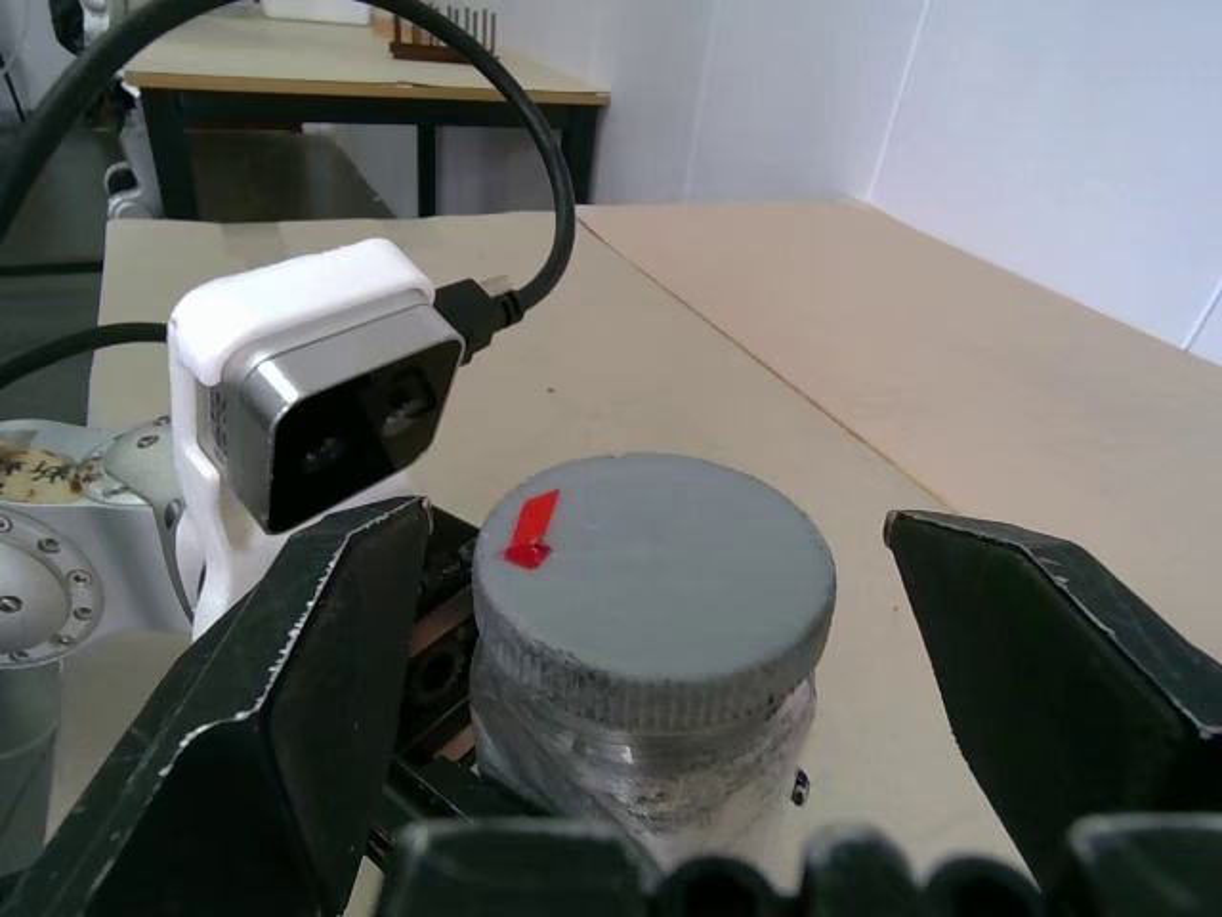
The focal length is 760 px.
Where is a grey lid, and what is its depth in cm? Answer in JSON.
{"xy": [680, 597], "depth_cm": 9.1}
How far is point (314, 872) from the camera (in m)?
0.07
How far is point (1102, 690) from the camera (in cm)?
6.4
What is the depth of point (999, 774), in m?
0.08
